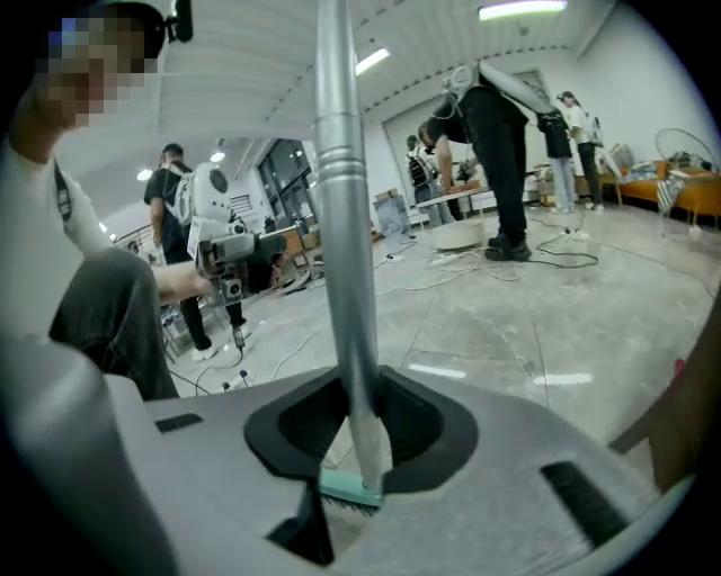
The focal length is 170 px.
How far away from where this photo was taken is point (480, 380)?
355 millimetres

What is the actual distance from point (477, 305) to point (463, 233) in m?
0.770

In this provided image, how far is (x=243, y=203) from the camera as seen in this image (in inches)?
278.70

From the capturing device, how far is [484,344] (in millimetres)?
450

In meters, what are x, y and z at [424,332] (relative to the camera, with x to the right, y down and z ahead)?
(0.234, 0.185, 0.615)

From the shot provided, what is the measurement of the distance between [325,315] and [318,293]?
550mm

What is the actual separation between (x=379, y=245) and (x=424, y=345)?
2570 millimetres

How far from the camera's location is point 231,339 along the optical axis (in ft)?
3.973

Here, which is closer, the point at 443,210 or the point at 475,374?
the point at 475,374

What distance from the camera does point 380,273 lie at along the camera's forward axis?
1442 millimetres

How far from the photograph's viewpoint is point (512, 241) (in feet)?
2.606

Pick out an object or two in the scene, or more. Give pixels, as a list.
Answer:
- grey shaft (344, 281)

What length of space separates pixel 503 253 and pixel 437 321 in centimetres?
67.1

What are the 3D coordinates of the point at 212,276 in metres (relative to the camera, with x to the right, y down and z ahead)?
(-0.241, -0.013, 0.219)

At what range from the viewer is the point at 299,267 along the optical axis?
2.802 m

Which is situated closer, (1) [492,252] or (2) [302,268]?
(1) [492,252]

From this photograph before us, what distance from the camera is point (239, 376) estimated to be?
0.648 meters

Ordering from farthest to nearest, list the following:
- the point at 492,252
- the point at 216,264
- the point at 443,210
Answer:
the point at 443,210 > the point at 492,252 > the point at 216,264
